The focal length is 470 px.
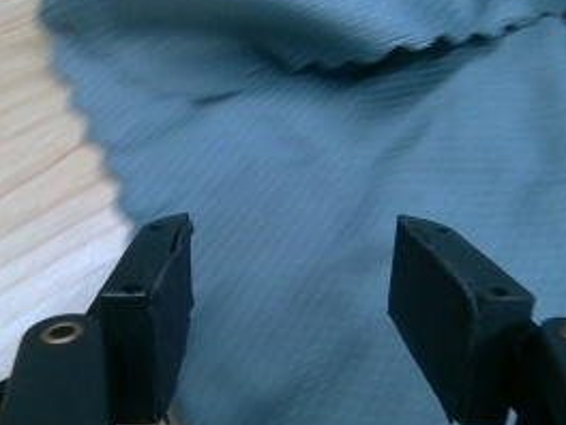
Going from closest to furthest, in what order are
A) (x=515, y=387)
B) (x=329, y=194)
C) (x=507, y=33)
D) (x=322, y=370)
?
(x=515, y=387) < (x=322, y=370) < (x=329, y=194) < (x=507, y=33)

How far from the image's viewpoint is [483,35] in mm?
169

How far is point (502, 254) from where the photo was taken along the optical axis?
0.121 meters

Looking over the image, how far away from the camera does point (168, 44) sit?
149 mm

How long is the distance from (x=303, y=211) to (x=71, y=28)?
9.9 centimetres

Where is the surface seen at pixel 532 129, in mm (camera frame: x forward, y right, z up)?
(154, 78, 26)

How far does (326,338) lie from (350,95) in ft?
0.260

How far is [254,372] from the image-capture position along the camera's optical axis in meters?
0.110

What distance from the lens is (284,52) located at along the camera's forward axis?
15.0cm

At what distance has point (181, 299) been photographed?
0.085 m

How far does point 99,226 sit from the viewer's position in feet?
0.398

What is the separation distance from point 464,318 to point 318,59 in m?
0.104

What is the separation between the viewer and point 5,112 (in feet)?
0.441

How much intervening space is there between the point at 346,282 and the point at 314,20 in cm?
7.7

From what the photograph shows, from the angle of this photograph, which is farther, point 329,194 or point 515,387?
point 329,194

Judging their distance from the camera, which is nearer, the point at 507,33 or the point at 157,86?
the point at 157,86

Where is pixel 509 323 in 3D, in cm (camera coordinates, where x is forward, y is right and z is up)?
(6.8, 3.2, -1.6)

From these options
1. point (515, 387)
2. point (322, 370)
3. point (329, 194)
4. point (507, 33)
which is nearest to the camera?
point (515, 387)

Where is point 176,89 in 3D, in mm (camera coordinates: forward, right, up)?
(148, -34, 39)

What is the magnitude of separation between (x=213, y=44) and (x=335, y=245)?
0.247 feet

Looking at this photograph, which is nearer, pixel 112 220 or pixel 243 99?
pixel 112 220

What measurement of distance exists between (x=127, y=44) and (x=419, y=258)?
0.120m

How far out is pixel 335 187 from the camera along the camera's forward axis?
0.138 m
